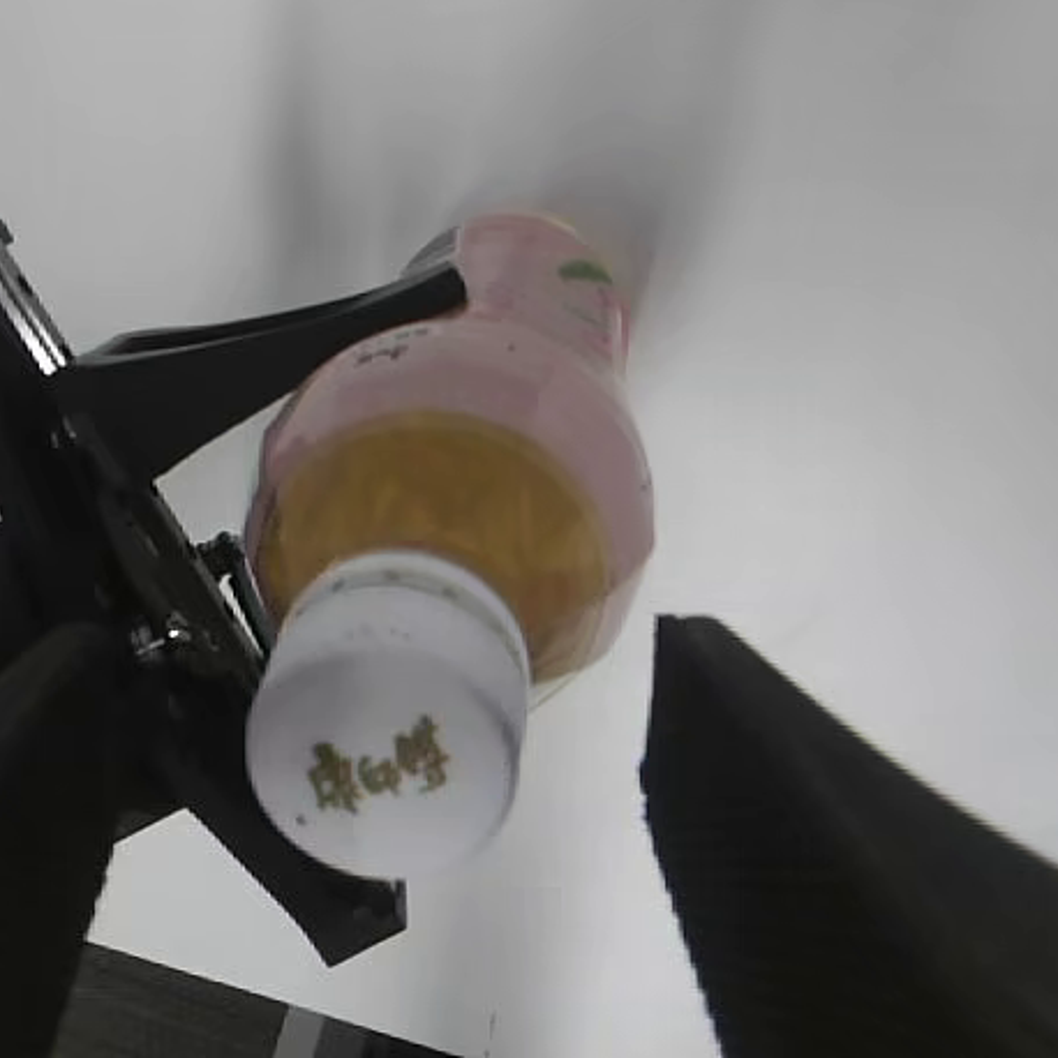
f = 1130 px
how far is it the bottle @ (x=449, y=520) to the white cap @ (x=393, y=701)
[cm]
approx. 3.2 centimeters

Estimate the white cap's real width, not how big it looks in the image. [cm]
approx. 2.8 centimeters

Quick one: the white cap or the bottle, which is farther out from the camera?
the bottle

